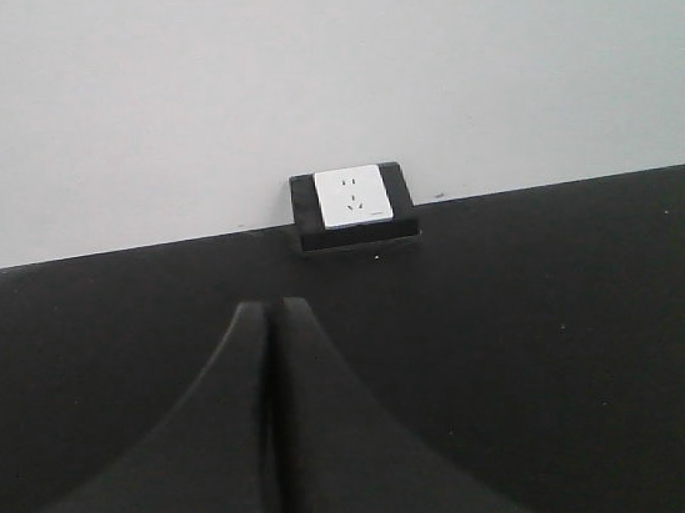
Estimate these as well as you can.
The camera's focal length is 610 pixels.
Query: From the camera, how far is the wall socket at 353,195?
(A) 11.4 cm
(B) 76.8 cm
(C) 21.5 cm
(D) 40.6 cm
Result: B
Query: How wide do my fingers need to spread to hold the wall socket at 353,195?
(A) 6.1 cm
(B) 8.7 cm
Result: B
